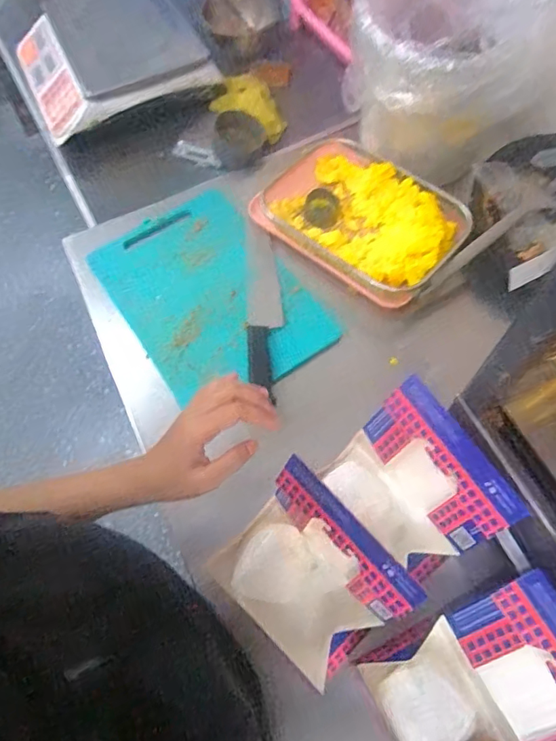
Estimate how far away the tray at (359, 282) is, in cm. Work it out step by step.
Endpoints: (286, 168), (440, 268)
Actual size ≈ 28.8 cm
Apparent size = √((440 − 286)² + (268 − 168)²) = 184 px
Focal length ≈ 510 px
Distance from the camera = focal length × actual size ÷ apparent size = 510 × 28.8 ÷ 184 = 79.8 cm
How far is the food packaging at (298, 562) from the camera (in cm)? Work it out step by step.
Endpoints: (283, 468), (412, 609)
Actual size ≈ 20.0 cm
Apparent size = √((412 − 283)² + (609 − 468)²) = 191 px
Distance from the camera = focal length × actual size ÷ apparent size = 510 × 20.0 ÷ 191 = 53.4 cm
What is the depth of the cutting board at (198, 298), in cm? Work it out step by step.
Endpoints: (167, 213), (277, 381)
Actual size ≈ 30.6 cm
Apparent size = √((277 − 167)² + (381 − 213)²) = 201 px
Distance from the camera = focal length × actual size ÷ apparent size = 510 × 30.6 ÷ 201 = 77.6 cm
